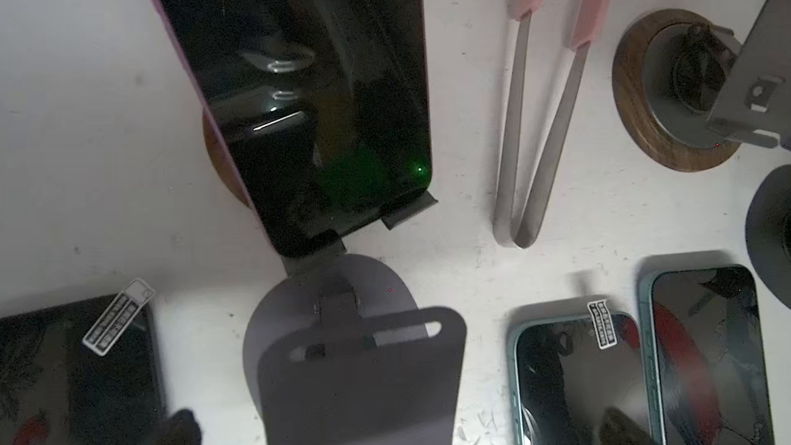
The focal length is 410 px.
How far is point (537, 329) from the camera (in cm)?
20.2
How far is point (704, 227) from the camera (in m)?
0.243
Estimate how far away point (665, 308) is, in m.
0.220
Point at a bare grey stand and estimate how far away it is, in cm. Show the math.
Pixel: (356, 386)
Edges: (256, 411), (456, 411)
Apparent size = 456 - 256 = 200 px
Real size ≈ 5.6 cm
Depth = focal length · real size / apparent size = 410 · 5.6 / 200 = 11.5 cm
